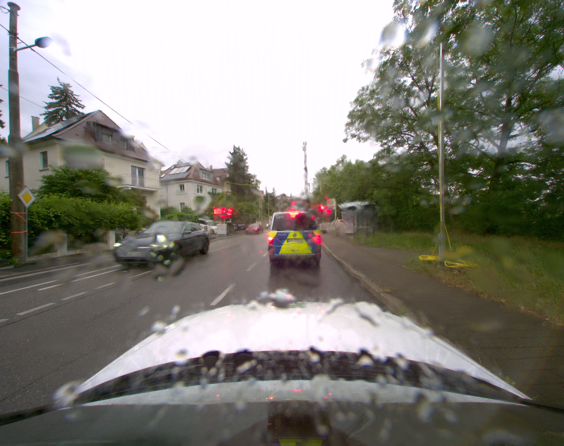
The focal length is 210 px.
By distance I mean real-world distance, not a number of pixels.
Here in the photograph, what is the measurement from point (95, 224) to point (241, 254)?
7957 millimetres

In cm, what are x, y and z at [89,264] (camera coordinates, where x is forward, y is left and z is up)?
(802, 746, -162)

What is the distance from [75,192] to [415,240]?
67.8 feet

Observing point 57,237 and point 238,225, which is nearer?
point 57,237

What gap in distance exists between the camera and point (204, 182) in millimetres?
36875

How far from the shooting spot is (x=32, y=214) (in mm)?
8362

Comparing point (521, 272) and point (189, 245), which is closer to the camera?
point (521, 272)

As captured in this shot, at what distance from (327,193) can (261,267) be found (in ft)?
96.1

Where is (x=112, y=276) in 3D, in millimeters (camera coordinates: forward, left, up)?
(6136, 5051, -1562)

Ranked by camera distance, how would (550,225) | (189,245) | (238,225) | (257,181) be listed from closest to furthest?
1. (189,245)
2. (550,225)
3. (238,225)
4. (257,181)

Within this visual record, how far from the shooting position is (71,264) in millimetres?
7803

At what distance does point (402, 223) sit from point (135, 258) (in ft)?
57.6

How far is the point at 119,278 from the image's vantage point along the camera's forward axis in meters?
5.85

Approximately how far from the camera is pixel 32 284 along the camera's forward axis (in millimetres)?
5501

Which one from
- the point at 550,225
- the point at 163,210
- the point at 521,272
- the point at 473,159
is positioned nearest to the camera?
the point at 521,272

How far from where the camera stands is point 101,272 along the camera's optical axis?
22.1ft

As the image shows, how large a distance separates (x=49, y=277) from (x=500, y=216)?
17.8 m

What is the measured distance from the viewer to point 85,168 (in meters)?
14.0

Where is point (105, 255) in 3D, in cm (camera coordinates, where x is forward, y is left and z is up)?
(973, 830, -155)

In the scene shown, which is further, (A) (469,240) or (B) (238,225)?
(B) (238,225)

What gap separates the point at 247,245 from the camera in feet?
48.2

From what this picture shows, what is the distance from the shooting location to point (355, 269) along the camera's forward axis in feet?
20.6

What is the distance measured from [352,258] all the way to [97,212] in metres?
12.8
